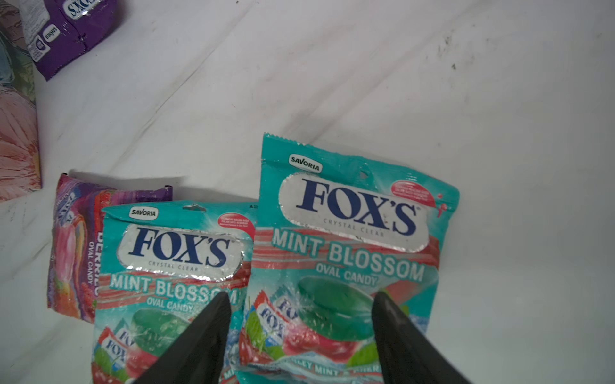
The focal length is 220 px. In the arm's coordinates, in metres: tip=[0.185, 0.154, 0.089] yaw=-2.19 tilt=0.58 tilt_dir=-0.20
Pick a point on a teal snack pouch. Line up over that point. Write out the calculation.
Teal snack pouch: pixel (355, 216)
Spot straight below the gripper: (313, 274)
Error right in the picture ≈ 0.025 m
Error up in the picture ≈ 0.032 m
Picture right, in the arm's axes = (cos(yaw), sin(yaw)) = (cos(-2.19), sin(-2.19)) = (-0.580, -0.814)
Picture up, in the arm's axes = (-sin(yaw), cos(yaw)) = (0.814, -0.580)
Move = error right * picture right + error up * picture up = 0.025 * (-0.580, -0.814) + 0.032 * (0.814, -0.580) = (0.012, -0.039) m
New position = tip + move = (0.185, 0.154) + (0.012, -0.039) = (0.197, 0.115) m
Length of the move = sqrt(0.012^2 + (-0.039)^2) = 0.041 m
Lined up already (within 0.02 m)? 0.041 >= 0.02, so no
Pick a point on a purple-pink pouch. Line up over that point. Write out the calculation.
Purple-pink pouch: pixel (65, 26)
Spot straight below the gripper: (313, 274)
Error right in the picture ≈ -0.266 m
Error up in the picture ≈ 0.212 m
Picture right, in the arm's axes = (cos(yaw), sin(yaw)) = (cos(-2.19), sin(-2.19)) = (-0.580, -0.814)
Picture up, in the arm's axes = (-sin(yaw), cos(yaw)) = (0.814, -0.580)
Move = error right * picture right + error up * picture up = -0.266 * (-0.580, -0.814) + 0.212 * (0.814, -0.580) = (0.327, 0.094) m
New position = tip + move = (0.185, 0.154) + (0.327, 0.094) = (0.512, 0.248) m
Length of the move = sqrt(0.327^2 + 0.094^2) = 0.340 m
Lined up already (within 0.02 m)? 0.340 >= 0.02, so no
